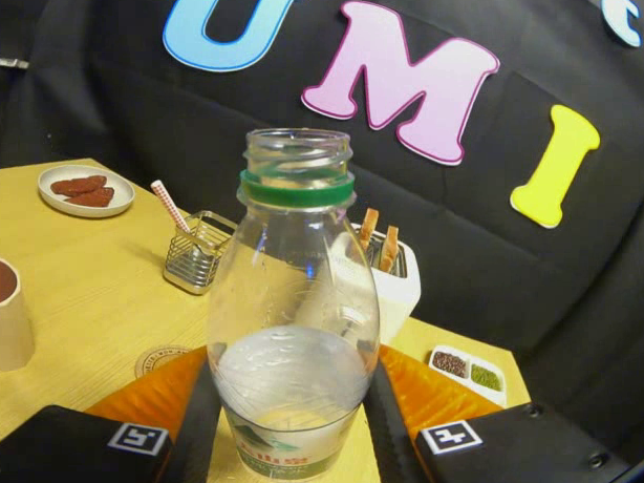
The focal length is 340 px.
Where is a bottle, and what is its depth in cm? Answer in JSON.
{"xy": [293, 313], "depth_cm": 9.2}
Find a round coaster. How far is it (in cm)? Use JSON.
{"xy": [157, 355], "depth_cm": 33.3}
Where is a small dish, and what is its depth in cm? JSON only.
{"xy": [64, 171], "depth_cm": 66.4}
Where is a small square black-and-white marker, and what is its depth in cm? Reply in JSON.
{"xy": [140, 439], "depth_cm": 6.2}
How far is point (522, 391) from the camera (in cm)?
43.2
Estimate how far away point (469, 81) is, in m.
0.59
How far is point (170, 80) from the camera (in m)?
0.73
